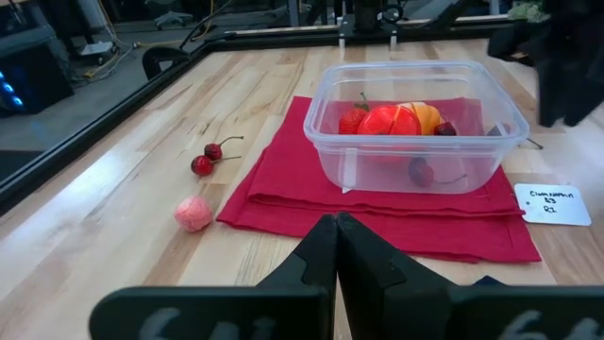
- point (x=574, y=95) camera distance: 240 millimeters.
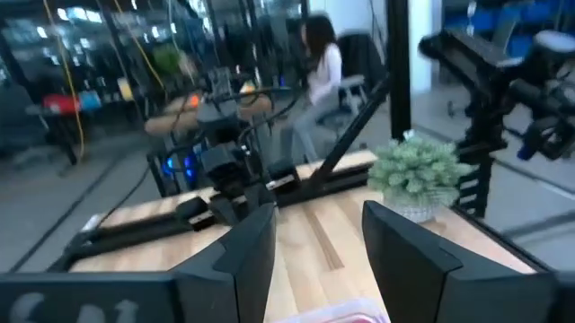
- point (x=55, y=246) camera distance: 2183 millimeters.
